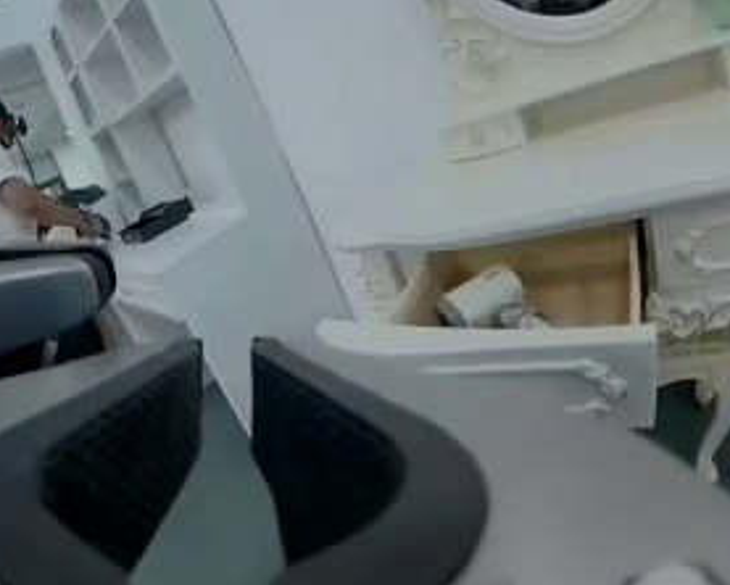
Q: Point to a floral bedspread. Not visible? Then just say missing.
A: missing
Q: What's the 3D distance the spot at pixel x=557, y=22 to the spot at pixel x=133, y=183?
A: 1719 mm
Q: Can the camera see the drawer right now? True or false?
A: true
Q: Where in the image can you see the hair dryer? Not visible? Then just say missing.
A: x=483, y=299
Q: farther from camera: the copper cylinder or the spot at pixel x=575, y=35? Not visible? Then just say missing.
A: missing
